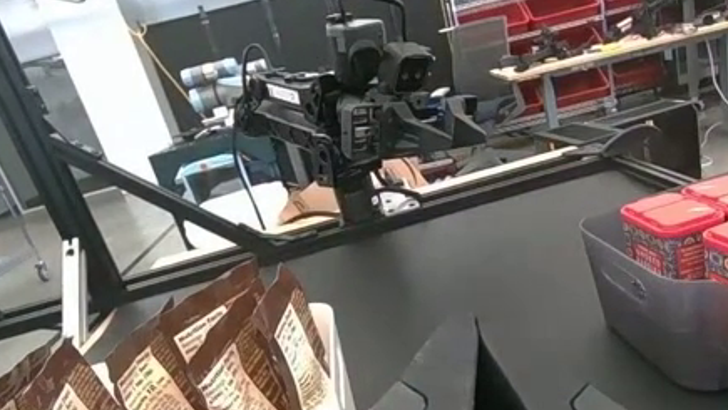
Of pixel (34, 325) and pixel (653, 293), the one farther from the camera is pixel (34, 325).
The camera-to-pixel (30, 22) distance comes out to 4.83 metres.
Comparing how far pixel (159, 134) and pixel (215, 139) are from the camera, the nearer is pixel (215, 139).
